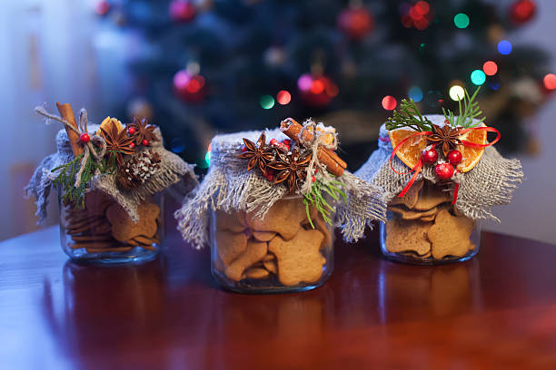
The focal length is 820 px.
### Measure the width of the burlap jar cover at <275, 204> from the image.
15.0 centimetres

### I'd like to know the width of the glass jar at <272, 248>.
9.0 centimetres

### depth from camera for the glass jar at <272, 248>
59.9 centimetres

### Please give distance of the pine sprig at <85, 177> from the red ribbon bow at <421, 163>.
26.3 centimetres

